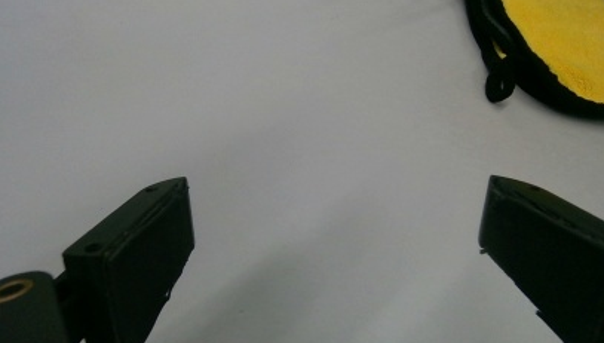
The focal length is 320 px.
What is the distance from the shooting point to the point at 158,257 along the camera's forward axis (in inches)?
2.89

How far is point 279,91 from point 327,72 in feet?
0.14

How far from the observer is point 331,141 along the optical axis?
0.647 ft

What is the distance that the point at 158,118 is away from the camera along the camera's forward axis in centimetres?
19.6

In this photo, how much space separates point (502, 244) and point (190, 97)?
0.624 ft

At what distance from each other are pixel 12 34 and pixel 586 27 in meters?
0.48

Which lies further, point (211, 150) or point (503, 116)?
point (503, 116)

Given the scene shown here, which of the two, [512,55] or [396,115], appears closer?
[396,115]

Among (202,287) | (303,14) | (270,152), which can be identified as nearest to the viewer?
(202,287)

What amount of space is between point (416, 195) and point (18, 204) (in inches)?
7.85

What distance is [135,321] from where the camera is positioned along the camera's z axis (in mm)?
65

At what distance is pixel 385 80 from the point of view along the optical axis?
9.51 inches

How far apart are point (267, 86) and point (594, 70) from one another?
25.8 cm

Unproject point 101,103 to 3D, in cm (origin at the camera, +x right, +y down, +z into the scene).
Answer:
(-12.4, -4.2, 19.9)

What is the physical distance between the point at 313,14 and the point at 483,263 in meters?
0.25

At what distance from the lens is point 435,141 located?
20.6cm

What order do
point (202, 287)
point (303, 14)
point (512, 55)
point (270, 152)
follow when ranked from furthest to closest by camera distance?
point (303, 14)
point (512, 55)
point (270, 152)
point (202, 287)

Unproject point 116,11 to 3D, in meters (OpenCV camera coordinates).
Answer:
(-0.156, -0.135, 0.269)

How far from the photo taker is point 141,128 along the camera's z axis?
19.0 cm

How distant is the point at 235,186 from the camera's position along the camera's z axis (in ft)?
0.56

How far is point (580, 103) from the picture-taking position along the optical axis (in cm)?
22.8

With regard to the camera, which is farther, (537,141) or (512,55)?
(512,55)

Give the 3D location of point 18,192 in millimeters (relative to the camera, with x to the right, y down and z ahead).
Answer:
(-138, 10, 156)
